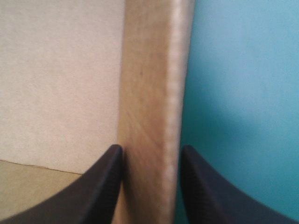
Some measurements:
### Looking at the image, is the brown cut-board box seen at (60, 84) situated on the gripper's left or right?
Left.

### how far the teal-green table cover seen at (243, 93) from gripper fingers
8.5 centimetres.

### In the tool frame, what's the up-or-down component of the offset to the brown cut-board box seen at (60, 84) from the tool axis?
Up 1.9 centimetres.

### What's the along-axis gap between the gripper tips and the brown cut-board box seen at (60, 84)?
7.9 centimetres.

